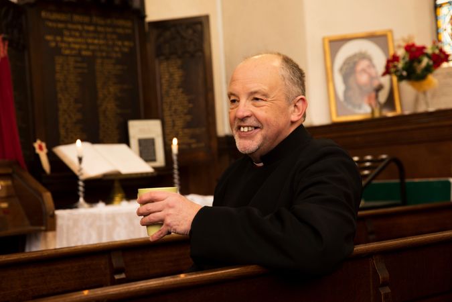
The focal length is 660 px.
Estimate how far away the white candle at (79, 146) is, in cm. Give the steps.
Opposite edges: (78, 139), (81, 157)
Physical span ~ 13.9 cm
Span in the image = sqrt((81 - 78)**2 + (157 - 139)**2) = 18 px
Distance = focal length * physical span / span in the image = 660 * 13.9 / 18 = 509.7 cm
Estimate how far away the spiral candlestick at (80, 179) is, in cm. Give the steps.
Opposite edges: (78, 155), (85, 207)
Physical span ~ 40.1 cm
Span in the image = sqrt((85 - 78)**2 + (207 - 155)**2) = 52 px
Distance = focal length * physical span / span in the image = 660 * 40.1 / 52 = 509.0 cm
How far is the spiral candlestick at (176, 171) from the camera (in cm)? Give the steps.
Opposite edges: (175, 153), (179, 192)
Physical span ~ 31.8 cm
Span in the image = sqrt((179 - 175)**2 + (192 - 153)**2) = 39 px
Distance = focal length * physical span / span in the image = 660 * 31.8 / 39 = 538.2 cm
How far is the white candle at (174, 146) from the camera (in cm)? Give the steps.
Opposite edges: (174, 137), (174, 154)
Physical span ~ 13.7 cm
Span in the image = 154 - 137 = 17 px
Distance = focal length * physical span / span in the image = 660 * 13.7 / 17 = 531.9 cm
